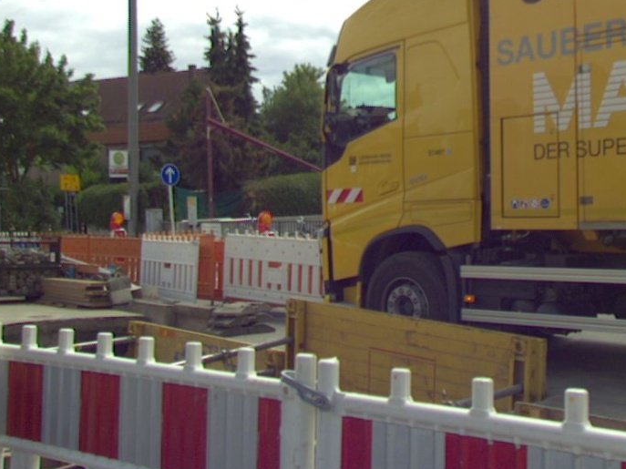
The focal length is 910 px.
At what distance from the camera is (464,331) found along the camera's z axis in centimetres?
758

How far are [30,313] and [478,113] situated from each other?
664 centimetres

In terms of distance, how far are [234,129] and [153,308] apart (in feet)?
74.8

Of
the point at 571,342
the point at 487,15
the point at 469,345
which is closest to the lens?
the point at 469,345

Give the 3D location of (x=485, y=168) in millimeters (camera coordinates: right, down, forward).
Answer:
(1576, -595, 8270)

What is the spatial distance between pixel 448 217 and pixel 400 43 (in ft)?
5.75

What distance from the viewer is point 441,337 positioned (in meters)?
7.78

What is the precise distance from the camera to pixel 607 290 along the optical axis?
26.1 feet

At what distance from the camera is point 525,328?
8243 mm

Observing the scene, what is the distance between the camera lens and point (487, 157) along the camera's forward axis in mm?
8340

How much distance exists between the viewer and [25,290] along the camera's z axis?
13469 mm

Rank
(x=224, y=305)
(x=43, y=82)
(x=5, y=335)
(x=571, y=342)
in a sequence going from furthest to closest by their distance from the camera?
1. (x=43, y=82)
2. (x=224, y=305)
3. (x=5, y=335)
4. (x=571, y=342)

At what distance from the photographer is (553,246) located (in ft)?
27.5

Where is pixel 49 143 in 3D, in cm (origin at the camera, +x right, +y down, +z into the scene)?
(-1209, -407, 4173)

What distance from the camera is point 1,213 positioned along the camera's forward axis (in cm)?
4157

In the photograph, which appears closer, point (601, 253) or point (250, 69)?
point (601, 253)

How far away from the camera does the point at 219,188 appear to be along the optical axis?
1355 inches

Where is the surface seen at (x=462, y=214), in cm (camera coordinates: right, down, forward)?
(137, -18, 832)

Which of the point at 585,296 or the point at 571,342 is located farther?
the point at 571,342

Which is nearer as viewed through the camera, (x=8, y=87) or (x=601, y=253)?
(x=601, y=253)

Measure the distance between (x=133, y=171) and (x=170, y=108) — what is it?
90.9 feet

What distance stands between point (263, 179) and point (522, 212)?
27.0 metres

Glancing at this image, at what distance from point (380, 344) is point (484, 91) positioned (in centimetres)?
244
